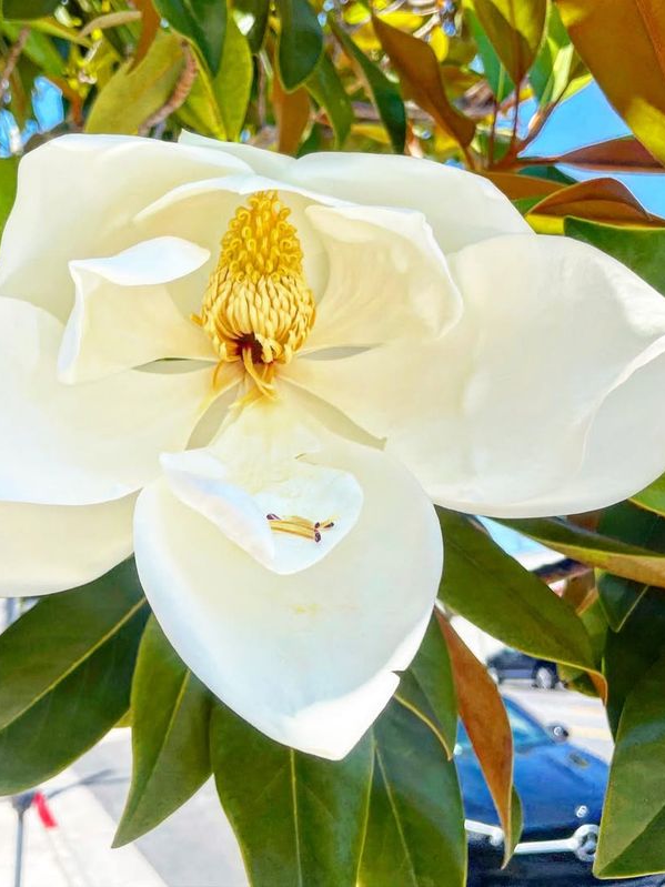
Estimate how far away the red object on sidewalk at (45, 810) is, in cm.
333.8
